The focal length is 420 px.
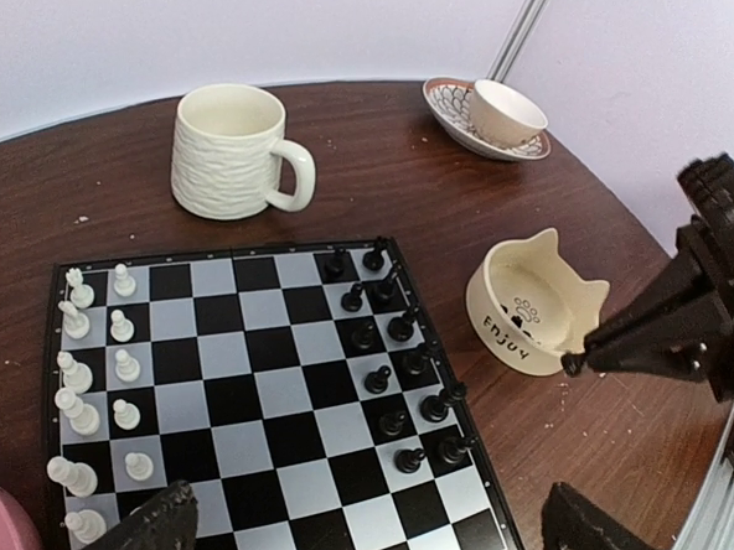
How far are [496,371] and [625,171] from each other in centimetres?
55.7

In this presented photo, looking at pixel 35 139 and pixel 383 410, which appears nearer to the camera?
pixel 383 410

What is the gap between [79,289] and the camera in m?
0.238

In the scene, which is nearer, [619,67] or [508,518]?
[508,518]

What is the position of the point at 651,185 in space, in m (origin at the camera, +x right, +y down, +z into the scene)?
(0.506, -0.166, 0.615)

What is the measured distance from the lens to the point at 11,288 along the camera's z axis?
0.804 feet

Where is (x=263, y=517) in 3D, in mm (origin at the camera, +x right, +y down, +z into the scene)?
(-58, 134, 200)

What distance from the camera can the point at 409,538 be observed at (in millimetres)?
213

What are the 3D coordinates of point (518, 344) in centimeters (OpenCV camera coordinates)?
(12.2, 5.5, 31.7)

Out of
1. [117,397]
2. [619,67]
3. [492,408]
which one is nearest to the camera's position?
[117,397]

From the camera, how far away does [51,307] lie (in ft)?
0.774

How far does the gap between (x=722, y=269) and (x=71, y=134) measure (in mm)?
567

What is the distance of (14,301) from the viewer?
0.787ft

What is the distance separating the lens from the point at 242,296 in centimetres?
28.7

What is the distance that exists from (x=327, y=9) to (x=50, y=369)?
1.761ft

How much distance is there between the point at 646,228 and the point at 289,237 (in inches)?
23.46

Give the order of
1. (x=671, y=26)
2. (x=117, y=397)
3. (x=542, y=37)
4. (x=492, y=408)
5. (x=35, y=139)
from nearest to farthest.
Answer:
1. (x=117, y=397)
2. (x=492, y=408)
3. (x=35, y=139)
4. (x=671, y=26)
5. (x=542, y=37)

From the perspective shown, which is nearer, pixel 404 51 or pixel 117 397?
pixel 117 397

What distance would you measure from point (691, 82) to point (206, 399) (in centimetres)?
79.4

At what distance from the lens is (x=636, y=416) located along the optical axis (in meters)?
0.340

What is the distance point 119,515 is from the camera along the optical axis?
6.85 inches

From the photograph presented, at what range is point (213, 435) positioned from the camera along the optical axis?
221 mm

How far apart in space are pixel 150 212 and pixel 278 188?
124mm
